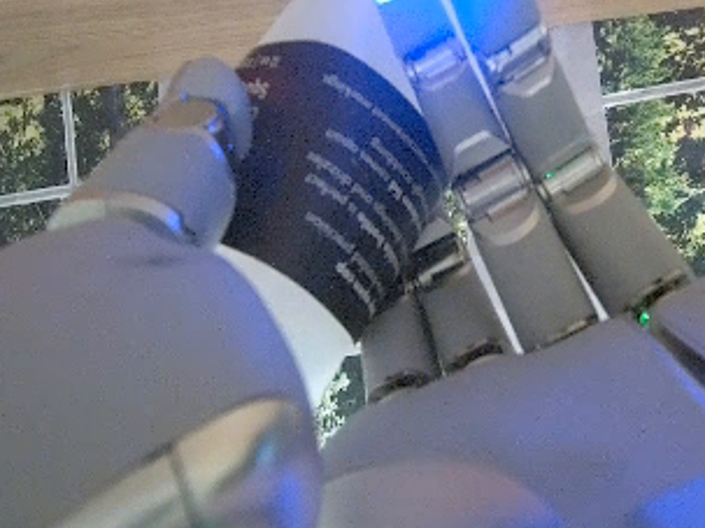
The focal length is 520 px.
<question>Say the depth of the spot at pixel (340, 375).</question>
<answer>Depth: 55.9 centimetres.</answer>
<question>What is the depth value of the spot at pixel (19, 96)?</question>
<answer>Somewhere near 69.1 centimetres.</answer>
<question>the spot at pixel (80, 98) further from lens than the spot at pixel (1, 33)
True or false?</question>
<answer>True</answer>
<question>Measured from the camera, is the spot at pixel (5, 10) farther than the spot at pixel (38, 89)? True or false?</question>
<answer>False</answer>
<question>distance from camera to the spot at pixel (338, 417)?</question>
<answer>Around 56.0 centimetres.</answer>
